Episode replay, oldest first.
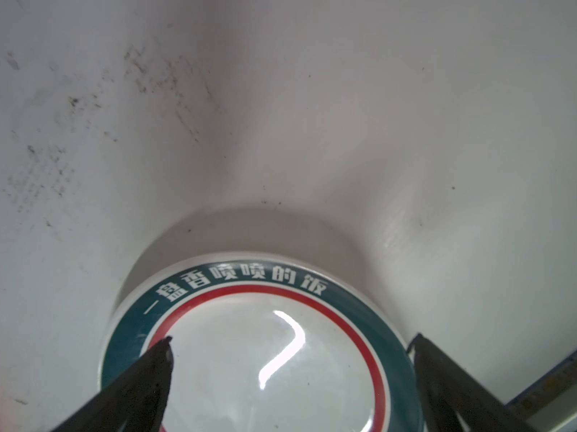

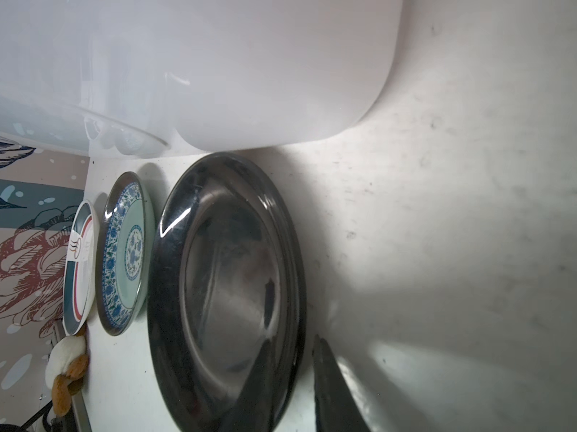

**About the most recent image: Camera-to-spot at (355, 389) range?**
9.5 cm

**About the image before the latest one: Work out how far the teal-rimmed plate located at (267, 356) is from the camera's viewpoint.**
14.6 cm

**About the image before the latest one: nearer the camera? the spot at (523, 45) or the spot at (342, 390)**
the spot at (523, 45)

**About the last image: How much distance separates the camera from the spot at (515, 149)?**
6.8 cm

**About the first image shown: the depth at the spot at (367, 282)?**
13.2 cm

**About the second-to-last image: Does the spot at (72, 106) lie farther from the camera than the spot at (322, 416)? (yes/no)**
no

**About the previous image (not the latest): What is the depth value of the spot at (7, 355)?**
16.6 cm

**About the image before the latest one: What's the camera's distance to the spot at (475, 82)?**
10.5 cm

